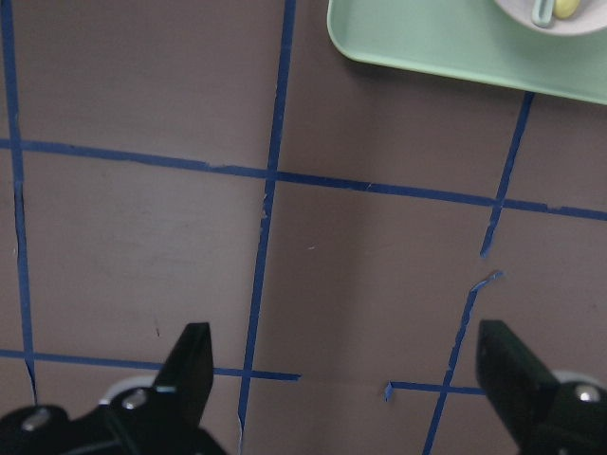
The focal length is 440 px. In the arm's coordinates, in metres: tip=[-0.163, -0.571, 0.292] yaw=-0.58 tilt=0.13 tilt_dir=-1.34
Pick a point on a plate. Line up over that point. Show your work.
Plate: pixel (589, 19)
Where the gripper would land: (301, 179)
Gap right in the image: about 0.262 m
Gap up in the image: about 0.140 m
Image right, in the arm's axes = (cos(yaw), sin(yaw)) = (cos(-0.58), sin(-0.58)) = (0.836, -0.548)
Image up, in the arm's axes = (-sin(yaw), cos(yaw)) = (0.548, 0.836)
Move = gap right * image right + gap up * image up = 0.262 * (0.836, -0.548) + 0.140 * (0.548, 0.836) = (0.296, -0.027) m
New position = tip + move = (-0.163, -0.571) + (0.296, -0.027) = (0.133, -0.598) m
Distance to move = sqrt(0.296^2 + (-0.027)^2) = 0.297 m
Lined up to begin with (within 0.02 m)? 0.297 >= 0.02, so no
